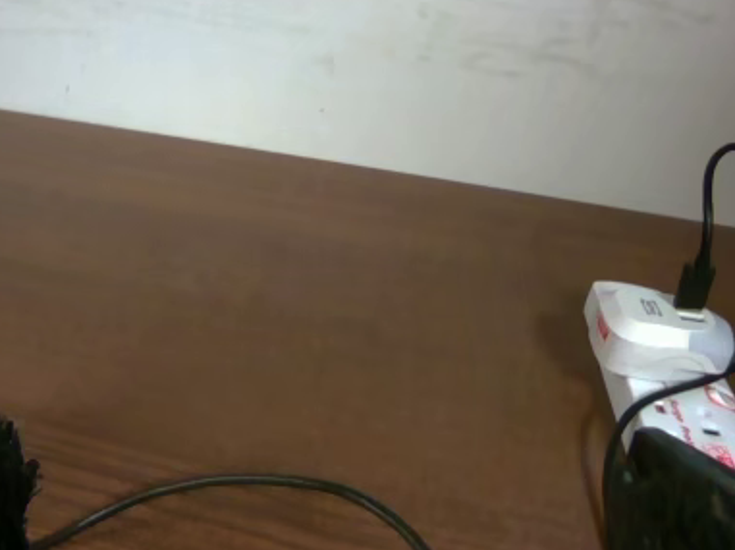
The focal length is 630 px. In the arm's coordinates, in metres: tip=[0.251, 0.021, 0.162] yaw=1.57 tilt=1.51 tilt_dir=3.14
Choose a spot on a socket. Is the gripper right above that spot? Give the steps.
Socket: at (681, 388)
Spot straight below the gripper: below the picture
Offset right in the picture: about 0.205 m
Offset up in the picture: about 0.189 m
Picture right, in the arm's axes = (cos(yaw), sin(yaw)) = (cos(1.57), sin(1.57)) = (0.001, 1.000)
Picture up, in the arm's axes = (-sin(yaw), cos(yaw)) = (-1.000, 0.001)
Move = offset right * picture right + offset up * picture up = 0.205 * (0.001, 1.000) + 0.189 * (-1.000, 0.001) = (-0.189, 0.205) m
New position = tip + move = (0.251, 0.021) + (-0.189, 0.205) = (0.062, 0.226) m
Length of the move = sqrt((-0.189)^2 + 0.205^2) = 0.279 m
Lined up (within 0.02 m)? 0.279 >= 0.02, so no
